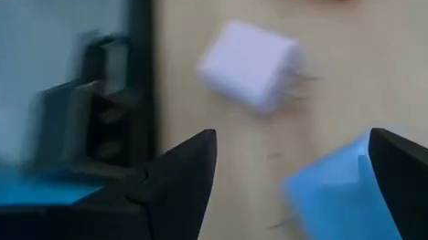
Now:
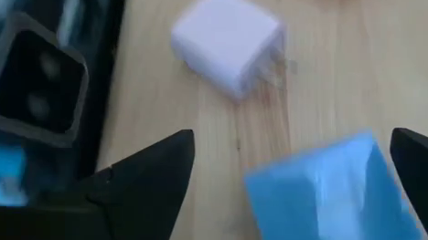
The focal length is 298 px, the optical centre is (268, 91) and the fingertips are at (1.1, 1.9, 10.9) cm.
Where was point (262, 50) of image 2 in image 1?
[278, 69]
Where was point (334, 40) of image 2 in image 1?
[343, 45]
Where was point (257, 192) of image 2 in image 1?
[296, 192]
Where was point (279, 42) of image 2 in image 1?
[293, 58]
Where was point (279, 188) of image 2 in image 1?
[314, 187]
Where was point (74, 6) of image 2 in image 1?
[121, 59]
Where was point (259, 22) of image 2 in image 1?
[273, 45]
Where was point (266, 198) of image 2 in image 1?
[305, 197]
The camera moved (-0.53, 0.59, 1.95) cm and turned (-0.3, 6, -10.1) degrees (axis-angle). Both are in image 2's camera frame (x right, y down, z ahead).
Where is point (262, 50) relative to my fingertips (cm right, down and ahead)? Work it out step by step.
Match in image 1: (278, 69)
Lens distortion: small
Corrected for the turn = (278, 69) rotated by (0.3, -6, 10.1) degrees = (251, 67)
Parallax in y = 67 - 50 = 17 px
Pixels from centre = 67 - 91 = -24 px
Depth = (focal length * move down - pixels from centre * move ahead) / parallax = (298 * 0.59 - (-24) * 1.95) / 17 = (175.82 - (-46.8)) / 17 = 222.62 / 17 = 13.1 cm
Right of the camera = (x - centre x) * depth / focal length = (262 - 268) * 13.1 / 298 = -0.3 cm
Down from the camera = (y - centre y) * depth / focal length = (50 - 91) * 13.1 / 298 = -1.8 cm
Offset = (right, down, depth) - fingertips = (-0.3, -1.8, 13.1) - (1.1, 1.9, 10.9) = (-1.4, -3.7, 2.2) cm
Between the fingers? no
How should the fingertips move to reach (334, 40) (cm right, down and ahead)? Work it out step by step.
Match in image 1: (343, 45)
Lens distortion: small
Corrected for the turn = (343, 45) rotated by (0.3, -6, 10.1) degrees = (318, 55)
Parallax in x = 318 - 334 = -16 px
Pixels from centre = 318 - 268 = 50 px
Depth = (focal length * move right - pixels from centre * move ahead) / parallax = (298 * (-0.53) - 50 * 1.95) / (-16) = (-157.94 - 97.5) / (-16) = -255.44 / (-16) = 16.0 cm
Right of the camera = (x - centre x) * depth / focal length = (334 - 268) * 16.0 / 298 = 3.5 cm
Down from the camera = (y - centre y) * depth / focal length = (40 - 91) * 16.0 / 298 = -2.7 cm
Offset = (right, down, depth) - fingertips = (3.5, -2.7, 16.0) - (1.1, 1.9, 10.9) = (2.4, -4.6, 5.1) cm
Between the fingers? no
